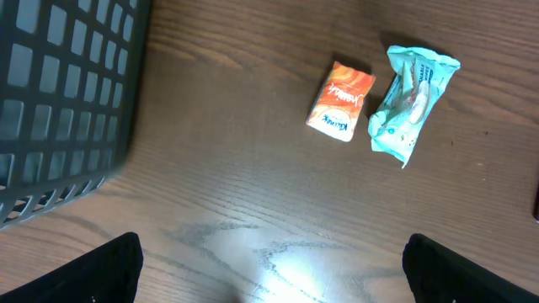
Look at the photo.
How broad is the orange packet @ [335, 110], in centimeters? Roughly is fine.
About 5 cm, judging by the image.
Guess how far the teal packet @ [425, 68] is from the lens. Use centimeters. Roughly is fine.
27 cm.
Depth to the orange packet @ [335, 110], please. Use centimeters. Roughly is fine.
About 29 cm.
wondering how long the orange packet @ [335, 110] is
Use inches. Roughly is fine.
3 in.
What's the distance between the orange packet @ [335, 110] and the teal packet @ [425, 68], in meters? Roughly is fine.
Somewhere around 0.10 m.
